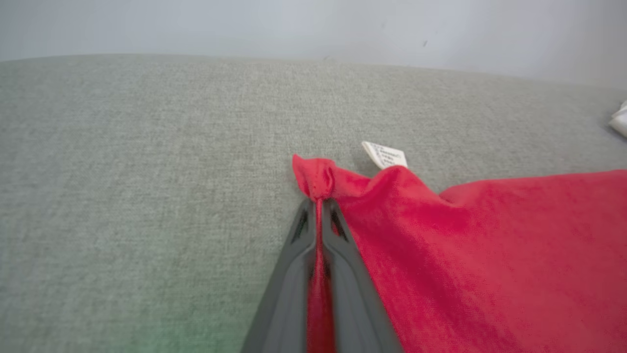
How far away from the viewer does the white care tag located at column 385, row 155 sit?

Its depth is about 12 cm.

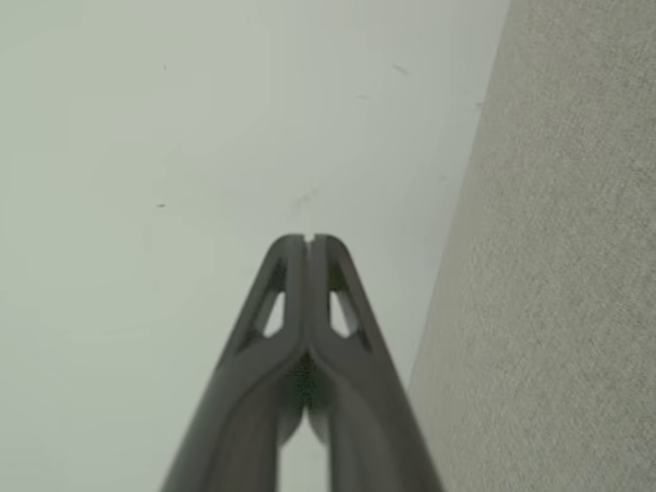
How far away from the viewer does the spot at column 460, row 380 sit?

Its depth is about 38 cm.

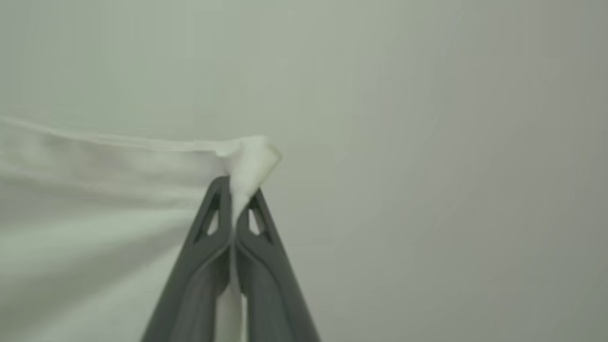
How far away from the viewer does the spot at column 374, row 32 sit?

Its depth is about 57 cm.

